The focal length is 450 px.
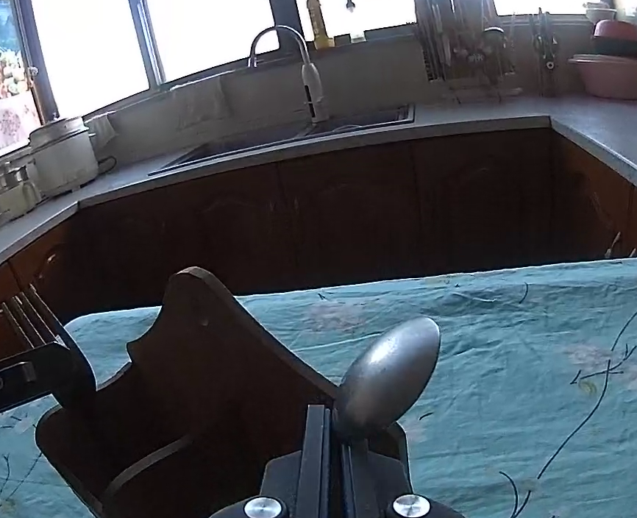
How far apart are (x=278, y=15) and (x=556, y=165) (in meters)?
1.259

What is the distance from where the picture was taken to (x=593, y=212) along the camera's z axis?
2.492 ft

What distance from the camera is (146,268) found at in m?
1.399

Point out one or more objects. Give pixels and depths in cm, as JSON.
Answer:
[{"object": "spoon", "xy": [392, 378], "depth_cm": 10.0}]

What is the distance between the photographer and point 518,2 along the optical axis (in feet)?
4.684

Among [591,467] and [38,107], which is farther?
[38,107]

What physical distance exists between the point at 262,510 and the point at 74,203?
4.919 feet

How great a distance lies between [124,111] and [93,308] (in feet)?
2.972

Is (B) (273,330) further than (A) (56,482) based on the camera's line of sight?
Yes

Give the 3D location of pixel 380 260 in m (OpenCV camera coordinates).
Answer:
(0.169, 0.002, 1.231)

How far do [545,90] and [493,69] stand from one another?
183mm

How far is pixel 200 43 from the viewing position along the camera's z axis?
1.782m

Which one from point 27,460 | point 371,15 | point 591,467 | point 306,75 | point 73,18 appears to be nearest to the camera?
point 591,467

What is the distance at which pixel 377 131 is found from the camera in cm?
109.0

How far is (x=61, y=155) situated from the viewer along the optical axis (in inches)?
61.91

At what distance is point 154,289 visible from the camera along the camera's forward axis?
1.428 m

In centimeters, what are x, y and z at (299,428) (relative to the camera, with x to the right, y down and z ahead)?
(-0.6, 5.3, 13.4)

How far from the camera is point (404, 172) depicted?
111.3cm
